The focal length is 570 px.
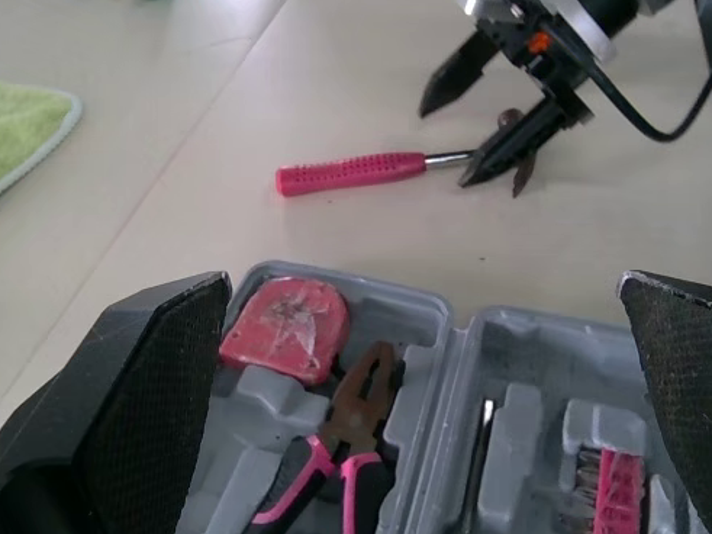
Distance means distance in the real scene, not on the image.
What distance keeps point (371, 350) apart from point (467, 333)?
4.9 centimetres

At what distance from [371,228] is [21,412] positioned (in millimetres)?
309

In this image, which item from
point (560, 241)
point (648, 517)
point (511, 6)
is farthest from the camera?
point (560, 241)

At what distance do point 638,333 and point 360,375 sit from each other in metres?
0.194

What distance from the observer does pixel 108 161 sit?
1.430ft

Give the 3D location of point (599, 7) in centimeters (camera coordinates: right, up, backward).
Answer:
(13.8, 14.7, -31.3)

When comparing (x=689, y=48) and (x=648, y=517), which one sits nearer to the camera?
(x=648, y=517)

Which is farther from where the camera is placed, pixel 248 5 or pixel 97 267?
pixel 248 5

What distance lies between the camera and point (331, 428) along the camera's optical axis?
0.266 meters

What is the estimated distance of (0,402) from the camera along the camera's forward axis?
31.3 cm

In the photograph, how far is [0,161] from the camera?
43.3cm

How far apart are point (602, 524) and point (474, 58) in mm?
285

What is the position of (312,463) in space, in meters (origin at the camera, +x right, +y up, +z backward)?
(-0.019, -0.085, -0.253)

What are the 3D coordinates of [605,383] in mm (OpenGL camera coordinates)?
(122, -57, -276)

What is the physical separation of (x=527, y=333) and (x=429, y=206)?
0.388ft

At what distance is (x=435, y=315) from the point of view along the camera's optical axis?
302mm

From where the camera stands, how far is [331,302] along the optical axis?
305 mm

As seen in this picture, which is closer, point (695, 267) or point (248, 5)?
point (695, 267)

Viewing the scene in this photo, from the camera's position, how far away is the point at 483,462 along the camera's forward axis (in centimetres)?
25.2

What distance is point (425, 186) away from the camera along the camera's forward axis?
1.264ft

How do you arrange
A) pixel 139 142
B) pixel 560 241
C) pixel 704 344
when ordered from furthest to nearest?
pixel 139 142 > pixel 560 241 > pixel 704 344

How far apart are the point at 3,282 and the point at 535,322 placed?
0.326 m

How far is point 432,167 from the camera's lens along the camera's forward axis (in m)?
0.393
